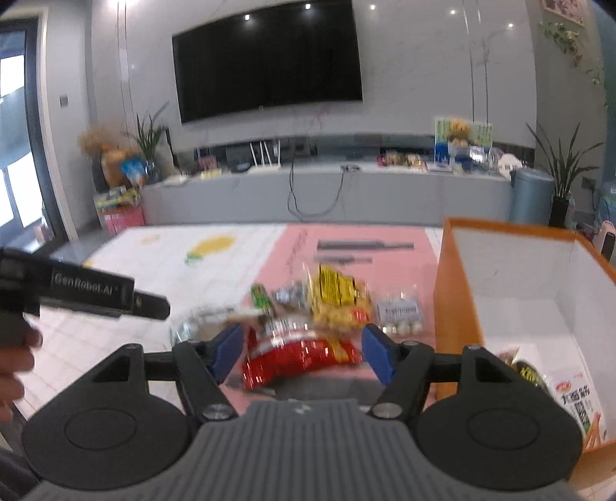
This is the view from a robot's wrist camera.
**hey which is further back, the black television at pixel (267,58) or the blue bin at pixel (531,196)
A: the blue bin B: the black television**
B

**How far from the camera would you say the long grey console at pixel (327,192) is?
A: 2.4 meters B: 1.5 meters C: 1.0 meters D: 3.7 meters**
B

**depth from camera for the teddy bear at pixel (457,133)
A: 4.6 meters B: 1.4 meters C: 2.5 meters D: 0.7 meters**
B

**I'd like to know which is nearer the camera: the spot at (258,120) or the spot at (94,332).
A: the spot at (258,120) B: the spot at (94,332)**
B

